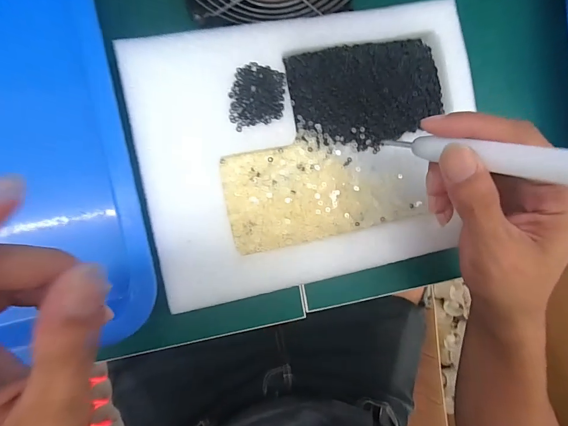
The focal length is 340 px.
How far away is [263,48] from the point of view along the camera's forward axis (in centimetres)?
23.8

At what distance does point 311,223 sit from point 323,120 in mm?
77

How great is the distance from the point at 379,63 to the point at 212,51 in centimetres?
12.1

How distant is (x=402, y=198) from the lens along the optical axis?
264 mm

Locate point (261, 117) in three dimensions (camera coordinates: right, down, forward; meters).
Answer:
(-0.015, -0.066, 0.236)

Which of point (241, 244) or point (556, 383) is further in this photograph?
point (556, 383)

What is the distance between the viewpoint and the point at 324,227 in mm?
251

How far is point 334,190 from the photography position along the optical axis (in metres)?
0.254

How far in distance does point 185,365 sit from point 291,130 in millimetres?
310

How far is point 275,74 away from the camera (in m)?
0.236

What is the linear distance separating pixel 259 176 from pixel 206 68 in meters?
0.081

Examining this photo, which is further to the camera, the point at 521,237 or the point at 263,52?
the point at 263,52

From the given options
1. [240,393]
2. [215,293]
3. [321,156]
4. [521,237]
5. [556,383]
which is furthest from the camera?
[556,383]

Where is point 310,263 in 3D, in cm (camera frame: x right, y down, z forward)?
(1.9, 3.6, 24.1)

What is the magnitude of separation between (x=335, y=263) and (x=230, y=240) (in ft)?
0.252

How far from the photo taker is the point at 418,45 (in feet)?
0.859

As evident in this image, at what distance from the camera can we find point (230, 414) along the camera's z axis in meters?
0.400

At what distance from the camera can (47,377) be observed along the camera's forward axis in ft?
0.416

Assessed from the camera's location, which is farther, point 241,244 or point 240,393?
point 240,393

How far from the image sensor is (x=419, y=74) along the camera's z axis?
0.254 metres

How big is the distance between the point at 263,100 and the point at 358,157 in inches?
3.34

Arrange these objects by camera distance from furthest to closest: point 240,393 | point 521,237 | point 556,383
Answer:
point 556,383 → point 240,393 → point 521,237

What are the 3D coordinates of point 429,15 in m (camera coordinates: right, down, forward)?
(0.108, -0.147, 0.247)
